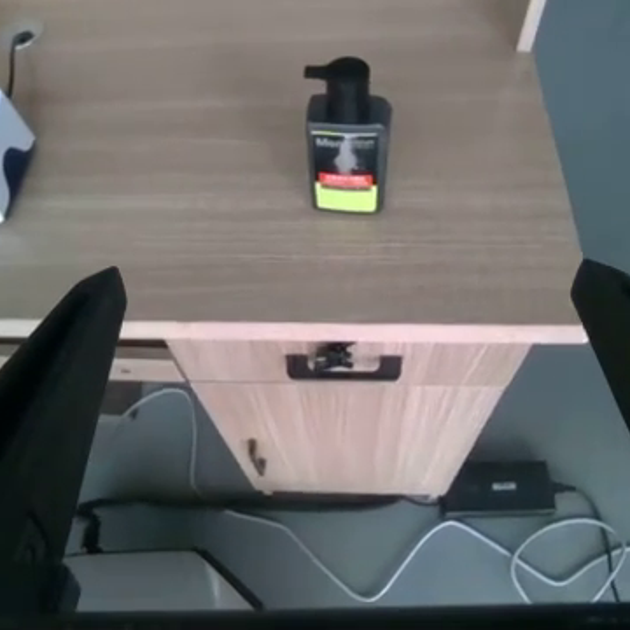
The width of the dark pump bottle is 2.4 inches.
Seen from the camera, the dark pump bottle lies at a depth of 16.3 inches.
